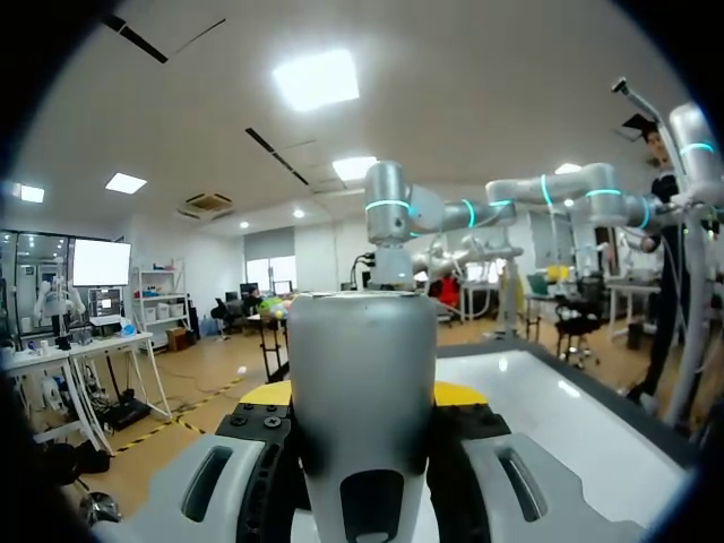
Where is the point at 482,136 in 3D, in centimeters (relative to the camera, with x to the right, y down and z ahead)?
(140.1, -175.0, 229.9)

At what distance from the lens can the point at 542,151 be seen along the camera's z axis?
2355 millimetres

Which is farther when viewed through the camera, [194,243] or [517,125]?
[194,243]

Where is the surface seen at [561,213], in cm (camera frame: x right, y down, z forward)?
(401.6, -137.6, 361.5)

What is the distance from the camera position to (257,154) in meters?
2.385

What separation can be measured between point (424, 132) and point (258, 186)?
2.546 meters

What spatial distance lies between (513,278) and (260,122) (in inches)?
113.58

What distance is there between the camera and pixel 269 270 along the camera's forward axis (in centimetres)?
531.8

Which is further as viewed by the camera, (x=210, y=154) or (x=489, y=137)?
(x=489, y=137)

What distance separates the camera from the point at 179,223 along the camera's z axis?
12.358 ft

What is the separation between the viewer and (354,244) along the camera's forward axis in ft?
16.843

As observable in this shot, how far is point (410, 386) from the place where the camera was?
68 millimetres

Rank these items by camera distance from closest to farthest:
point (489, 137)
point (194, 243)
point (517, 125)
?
point (517, 125)
point (489, 137)
point (194, 243)

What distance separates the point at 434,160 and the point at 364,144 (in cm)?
109.0

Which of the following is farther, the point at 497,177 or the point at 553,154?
the point at 497,177

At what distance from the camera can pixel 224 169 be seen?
8.186 ft

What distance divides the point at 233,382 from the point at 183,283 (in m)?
2.983

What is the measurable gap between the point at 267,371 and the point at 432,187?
12.617 ft

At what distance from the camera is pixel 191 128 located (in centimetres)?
148.9

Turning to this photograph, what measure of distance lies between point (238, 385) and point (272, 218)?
357.8 cm

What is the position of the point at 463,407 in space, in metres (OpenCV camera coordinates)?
(0.035, 0.046, 0.073)

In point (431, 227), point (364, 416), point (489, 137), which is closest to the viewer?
point (364, 416)

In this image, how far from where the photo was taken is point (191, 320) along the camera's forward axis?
3.912 m
